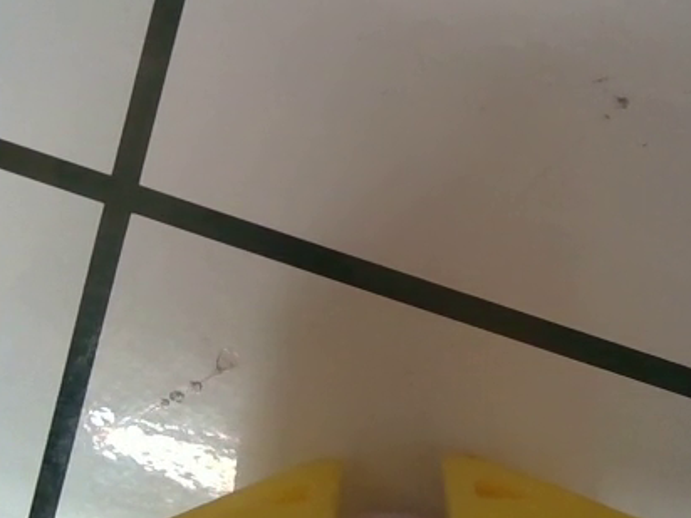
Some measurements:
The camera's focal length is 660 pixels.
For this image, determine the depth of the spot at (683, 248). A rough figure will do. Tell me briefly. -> The depth of the spot at (683, 248) is 8 cm.
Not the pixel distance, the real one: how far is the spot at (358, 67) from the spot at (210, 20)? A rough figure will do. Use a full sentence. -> The direct distance between the spot at (358, 67) and the spot at (210, 20) works out to 2 cm.
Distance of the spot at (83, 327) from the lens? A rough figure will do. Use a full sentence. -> The spot at (83, 327) lies at roughly 10 cm from the camera.
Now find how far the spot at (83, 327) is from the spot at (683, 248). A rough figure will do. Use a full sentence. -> The distance separating the spot at (683, 248) and the spot at (83, 327) is roughly 8 cm.
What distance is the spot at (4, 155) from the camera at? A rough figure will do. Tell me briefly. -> The depth of the spot at (4, 155) is 9 cm.
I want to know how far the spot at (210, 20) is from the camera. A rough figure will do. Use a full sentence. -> The z-distance from the camera to the spot at (210, 20) is 9 cm.
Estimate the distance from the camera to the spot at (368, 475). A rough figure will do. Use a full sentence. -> The distance from the camera to the spot at (368, 475) is 10 cm.
